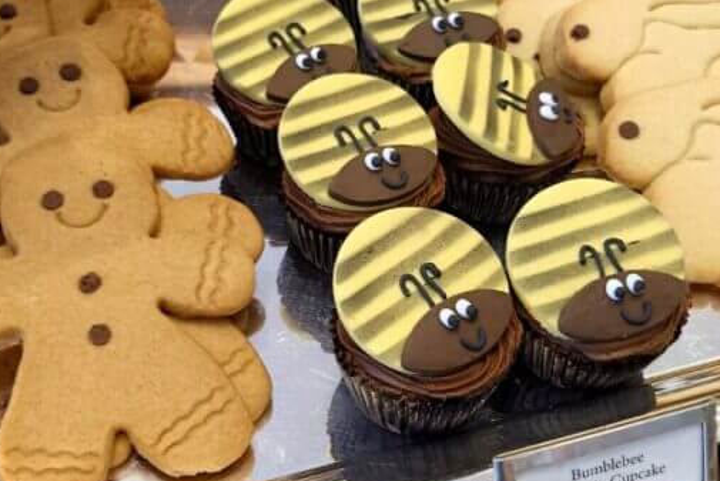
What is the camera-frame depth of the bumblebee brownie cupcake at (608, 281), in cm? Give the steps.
Edge pixels: (595, 175), (595, 387)
Physical size across the view ≈ 6.9 cm
Size in the image = 387 − 175 = 212 px
Focal length ≈ 1140 px
Depth = focal length × physical size ÷ size in the image = 1140 × 6.9 ÷ 212 = 37.1 cm
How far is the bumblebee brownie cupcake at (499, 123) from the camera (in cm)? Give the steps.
Edge pixels: (492, 43), (492, 228)
Physical size across the view ≈ 7.0 cm
Size in the image = 228 − 43 = 185 px
Depth = focal length × physical size ÷ size in the image = 1140 × 7.0 ÷ 185 = 43.1 cm
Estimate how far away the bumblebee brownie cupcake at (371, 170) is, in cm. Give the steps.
Edge pixels: (329, 76), (329, 272)
Physical size across the view ≈ 7.3 cm
Size in the image = 272 − 76 = 196 px
Depth = focal length × physical size ÷ size in the image = 1140 × 7.3 ÷ 196 = 42.5 cm
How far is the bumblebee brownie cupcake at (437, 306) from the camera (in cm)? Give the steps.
Edge pixels: (422, 208), (422, 435)
Physical size across the view ≈ 7.2 cm
Size in the image = 435 − 208 = 227 px
Depth = focal length × physical size ÷ size in the image = 1140 × 7.2 ÷ 227 = 36.2 cm
